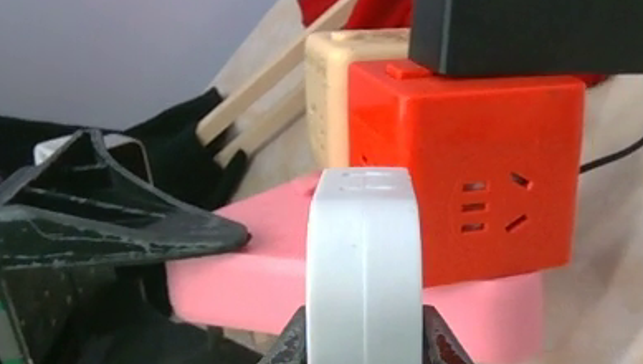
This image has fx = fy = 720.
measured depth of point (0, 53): 69.7 centimetres
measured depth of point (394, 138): 20.2 centimetres
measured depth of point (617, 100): 32.2 centimetres
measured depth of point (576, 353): 25.4 centimetres
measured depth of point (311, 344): 10.4 centimetres
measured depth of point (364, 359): 10.3 centimetres
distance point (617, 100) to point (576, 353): 13.0 centimetres
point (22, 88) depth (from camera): 70.9 centimetres
